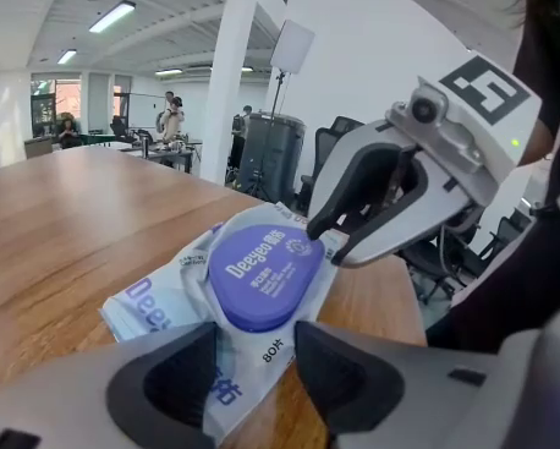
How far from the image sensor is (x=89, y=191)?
0.677 feet

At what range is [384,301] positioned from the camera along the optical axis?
0.566 ft

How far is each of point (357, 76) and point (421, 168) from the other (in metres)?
2.89

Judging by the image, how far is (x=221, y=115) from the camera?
175.6 centimetres

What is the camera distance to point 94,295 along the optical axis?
90 millimetres

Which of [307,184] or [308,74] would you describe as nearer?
[307,184]

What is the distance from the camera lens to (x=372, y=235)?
10.4 cm

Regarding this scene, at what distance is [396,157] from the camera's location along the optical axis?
0.13 meters

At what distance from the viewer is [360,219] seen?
1.41 meters

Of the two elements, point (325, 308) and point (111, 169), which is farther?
point (111, 169)

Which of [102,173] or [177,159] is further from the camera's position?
[177,159]

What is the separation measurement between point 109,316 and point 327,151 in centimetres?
166.7

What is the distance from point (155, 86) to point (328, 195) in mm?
6936

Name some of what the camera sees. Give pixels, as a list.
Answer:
- round purple lid [265,273]

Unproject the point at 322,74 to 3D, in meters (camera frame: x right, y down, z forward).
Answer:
(0.624, -2.042, 2.128)

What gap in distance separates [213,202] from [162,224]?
3.93 inches

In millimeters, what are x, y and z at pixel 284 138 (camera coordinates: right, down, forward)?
(58, -900, 1854)

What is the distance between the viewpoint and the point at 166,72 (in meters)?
3.81
